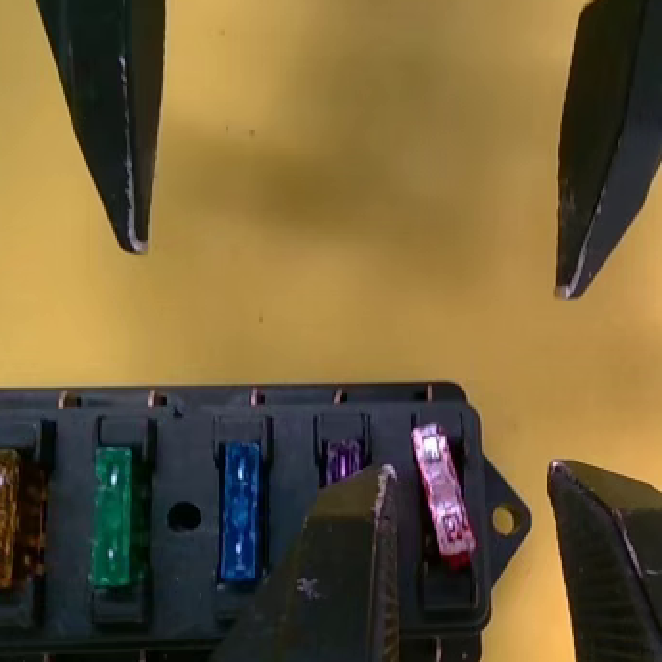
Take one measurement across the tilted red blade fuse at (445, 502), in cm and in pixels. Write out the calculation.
Real size ≈ 2.3 cm
Opposite edges: (424, 427), (463, 565)
Size in pixels = √((463 - 424)² + (565 - 427)²) = 143 px
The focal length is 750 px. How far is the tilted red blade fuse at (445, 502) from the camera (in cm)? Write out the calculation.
Distance = focal length × real size / size in pixels = 750 × 2.3 / 143 = 12.1 cm
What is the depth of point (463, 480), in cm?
12.3
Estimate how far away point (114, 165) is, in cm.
11.4
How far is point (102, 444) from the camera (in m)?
0.118
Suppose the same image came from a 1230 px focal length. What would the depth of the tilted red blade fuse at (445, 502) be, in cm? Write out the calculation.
Distance = focal length × real size / size in pixels = 1230 × 2.3 / 143 = 19.8 cm
